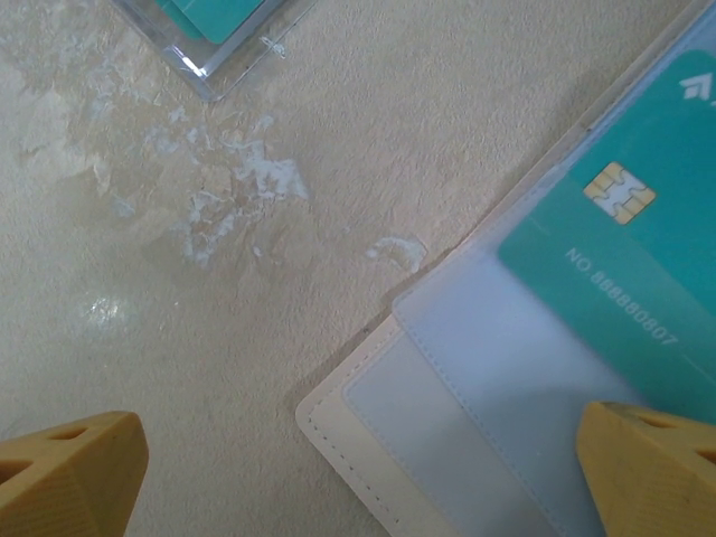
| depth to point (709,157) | 92 millimeters |
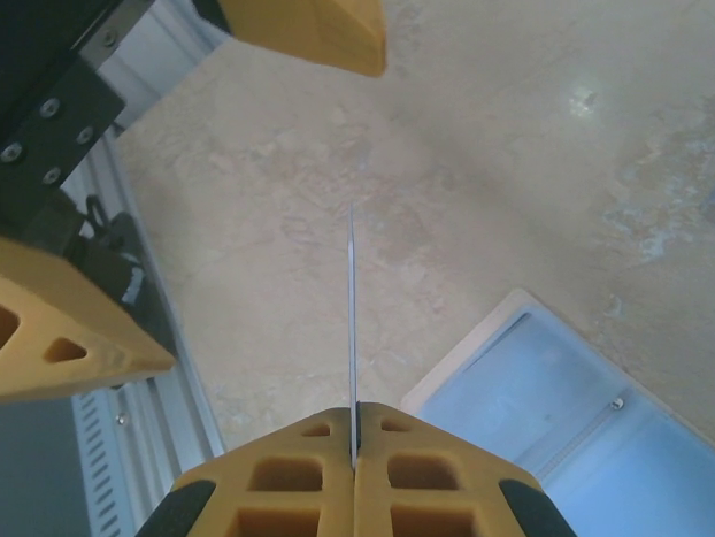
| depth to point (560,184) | 304 millimeters |
